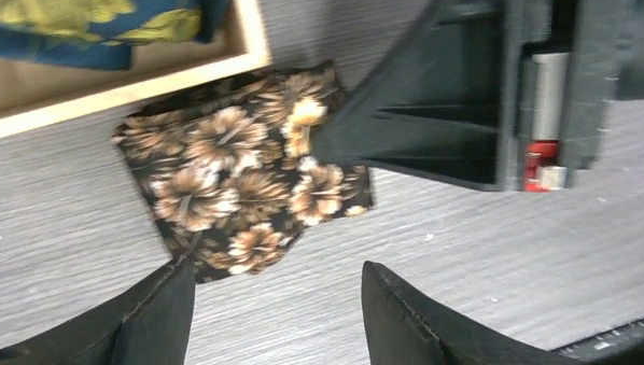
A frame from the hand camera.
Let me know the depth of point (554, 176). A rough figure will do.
15 centimetres
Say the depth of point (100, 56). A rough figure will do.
15 centimetres
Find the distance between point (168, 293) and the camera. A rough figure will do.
11 centimetres
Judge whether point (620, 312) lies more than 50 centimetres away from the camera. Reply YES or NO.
NO
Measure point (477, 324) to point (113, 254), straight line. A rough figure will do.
19 centimetres
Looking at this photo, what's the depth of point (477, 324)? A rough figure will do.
9 centimetres
